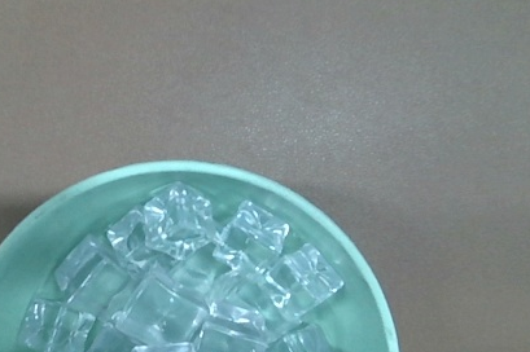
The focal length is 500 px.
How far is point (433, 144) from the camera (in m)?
0.198
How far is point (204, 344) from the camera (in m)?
0.173
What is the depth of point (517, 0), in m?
0.194
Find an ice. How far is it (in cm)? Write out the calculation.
Position in the image: (180, 225)
Edges: (144, 220), (213, 220)
Size in pixels = 213 - 144 = 69 px
Actual size ~ 2.4 cm
Distance = focal length * actual size / size in pixels = 500 * 2.4 / 69 = 17.4 cm
